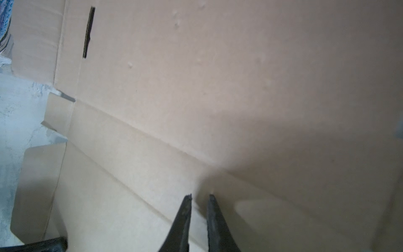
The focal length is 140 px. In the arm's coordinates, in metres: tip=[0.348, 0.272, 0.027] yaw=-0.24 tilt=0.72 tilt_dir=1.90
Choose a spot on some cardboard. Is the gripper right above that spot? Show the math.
Cardboard: at (218, 87)
Going straight down, the gripper lands at: (202, 200)
Error right in the image ≈ 0.016 m
Error up in the image ≈ 0.074 m
Image right, in the arm's axes = (cos(yaw), sin(yaw)) = (cos(-0.24), sin(-0.24)) = (0.971, -0.238)
Image up, in the arm's axes = (-sin(yaw), cos(yaw)) = (0.238, 0.971)
Move = error right × image right + error up × image up = 0.016 × (0.971, -0.238) + 0.074 × (0.238, 0.971) = (0.033, 0.068) m
New position = tip + move = (0.348, 0.272) + (0.033, 0.068) = (0.381, 0.340) m
Distance to move = √(0.033² + 0.068²) = 0.076 m
Lined up (within 0.02 m)? 0.076 ≥ 0.02, so no
